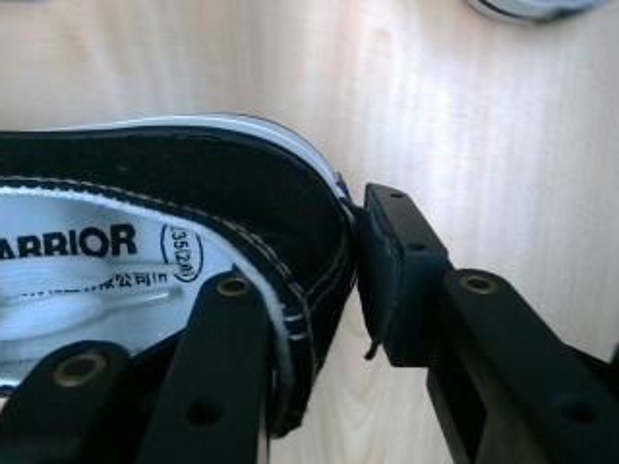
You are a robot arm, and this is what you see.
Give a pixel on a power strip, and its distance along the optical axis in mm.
I'd need a view that shows the power strip, and this one doesn't.
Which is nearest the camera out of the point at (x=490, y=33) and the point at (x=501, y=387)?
Should be the point at (x=501, y=387).
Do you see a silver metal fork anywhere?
No
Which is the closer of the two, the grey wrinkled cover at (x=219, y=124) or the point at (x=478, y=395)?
No grey wrinkled cover in view, so I can't say.
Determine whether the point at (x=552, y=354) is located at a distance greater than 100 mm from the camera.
No
